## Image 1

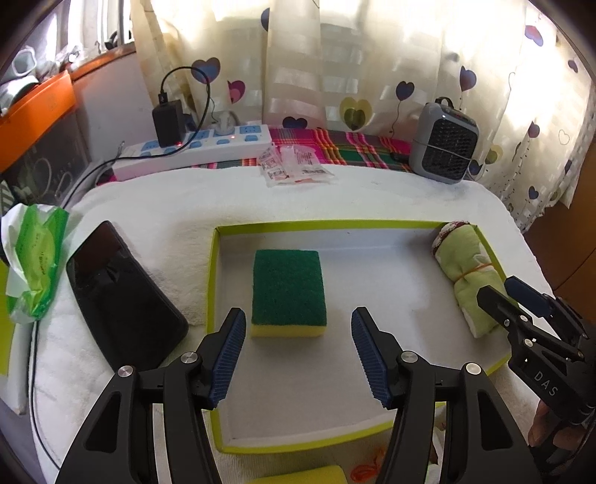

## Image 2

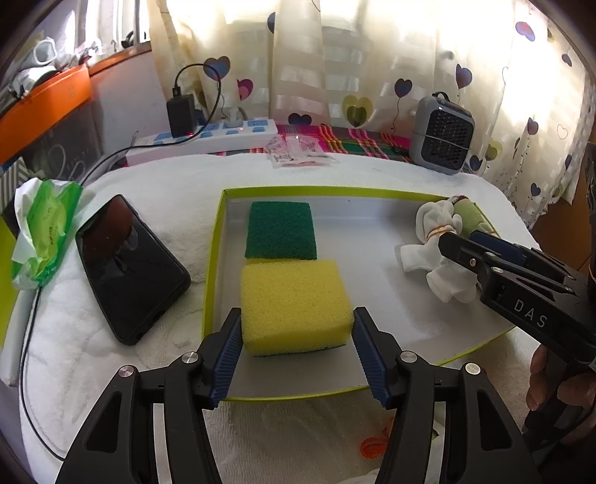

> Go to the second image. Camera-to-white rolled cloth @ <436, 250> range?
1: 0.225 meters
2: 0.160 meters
2
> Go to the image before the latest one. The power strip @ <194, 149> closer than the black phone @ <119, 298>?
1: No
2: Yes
1
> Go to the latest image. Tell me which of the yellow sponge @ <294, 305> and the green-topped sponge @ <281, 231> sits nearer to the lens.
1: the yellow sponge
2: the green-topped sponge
1
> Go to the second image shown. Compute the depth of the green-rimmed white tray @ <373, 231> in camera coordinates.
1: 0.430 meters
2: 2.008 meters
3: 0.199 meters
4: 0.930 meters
3
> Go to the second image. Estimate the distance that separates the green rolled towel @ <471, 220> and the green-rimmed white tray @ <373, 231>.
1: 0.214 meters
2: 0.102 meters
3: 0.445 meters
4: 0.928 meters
2
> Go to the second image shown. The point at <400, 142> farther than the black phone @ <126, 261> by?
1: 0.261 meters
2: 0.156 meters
1
